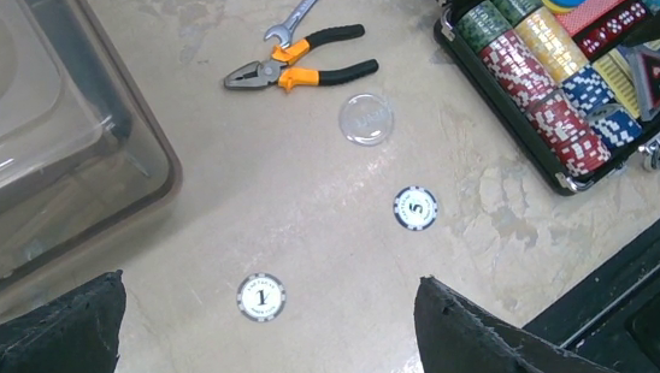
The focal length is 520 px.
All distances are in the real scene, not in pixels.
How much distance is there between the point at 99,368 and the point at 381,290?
34.7cm

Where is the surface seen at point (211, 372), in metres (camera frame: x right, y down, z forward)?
(-0.097, 0.151, 0.410)

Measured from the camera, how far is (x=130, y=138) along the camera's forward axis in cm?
25.0

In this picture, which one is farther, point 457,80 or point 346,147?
point 457,80

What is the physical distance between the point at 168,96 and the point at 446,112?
259 mm

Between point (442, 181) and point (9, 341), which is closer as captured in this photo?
point (9, 341)

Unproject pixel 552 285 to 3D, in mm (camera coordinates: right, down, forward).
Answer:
(202, 91, 482)

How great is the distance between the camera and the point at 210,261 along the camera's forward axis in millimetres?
429

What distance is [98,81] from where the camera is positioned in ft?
0.798

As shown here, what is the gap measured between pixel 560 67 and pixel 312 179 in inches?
9.75

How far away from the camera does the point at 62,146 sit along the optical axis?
9.13 inches

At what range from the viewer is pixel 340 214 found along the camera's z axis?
18.09 inches

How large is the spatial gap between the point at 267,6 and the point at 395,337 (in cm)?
32.5

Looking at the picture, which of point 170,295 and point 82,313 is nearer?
point 82,313

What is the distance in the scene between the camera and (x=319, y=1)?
0.504 m

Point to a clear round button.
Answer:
(366, 118)

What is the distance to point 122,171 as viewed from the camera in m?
0.273

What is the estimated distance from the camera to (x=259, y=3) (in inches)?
19.34
